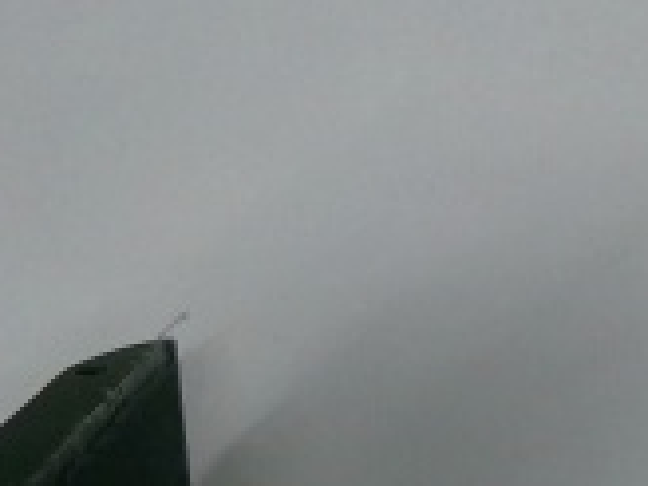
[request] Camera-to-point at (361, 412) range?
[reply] 11.5 cm
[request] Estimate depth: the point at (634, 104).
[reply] 13.8 cm
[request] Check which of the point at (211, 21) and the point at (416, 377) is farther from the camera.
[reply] the point at (211, 21)
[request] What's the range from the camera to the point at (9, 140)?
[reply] 15.0 cm
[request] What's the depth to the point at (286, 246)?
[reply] 13.2 cm
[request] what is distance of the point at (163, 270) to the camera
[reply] 13.2 cm
